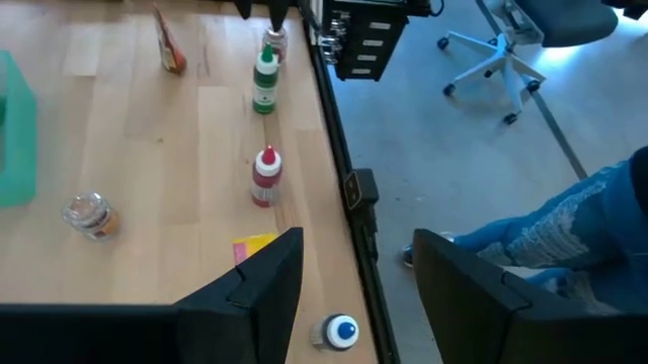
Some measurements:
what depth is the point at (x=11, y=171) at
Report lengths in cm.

approximately 34.0 centimetres

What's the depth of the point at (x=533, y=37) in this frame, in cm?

approximately 151.1 centimetres

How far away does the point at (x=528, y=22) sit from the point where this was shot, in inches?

approximately 59.3 inches

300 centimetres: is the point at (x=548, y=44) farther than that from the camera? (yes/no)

no

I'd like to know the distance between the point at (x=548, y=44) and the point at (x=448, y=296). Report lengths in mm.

approximately 1773 millimetres

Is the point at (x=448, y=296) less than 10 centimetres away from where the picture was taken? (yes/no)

yes

